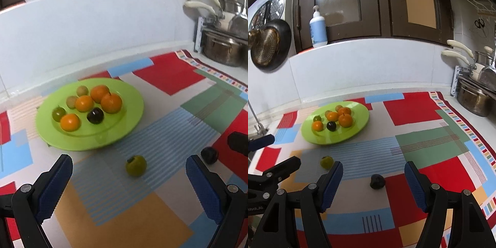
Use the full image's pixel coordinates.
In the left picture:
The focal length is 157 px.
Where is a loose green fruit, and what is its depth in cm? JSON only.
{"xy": [136, 165], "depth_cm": 19.5}
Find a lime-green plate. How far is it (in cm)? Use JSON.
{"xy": [131, 98], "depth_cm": 32.1}
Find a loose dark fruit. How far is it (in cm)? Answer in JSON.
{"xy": [209, 155], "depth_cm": 20.2}
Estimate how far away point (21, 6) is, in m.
0.216
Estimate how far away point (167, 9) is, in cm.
44.7
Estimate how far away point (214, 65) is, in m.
0.521
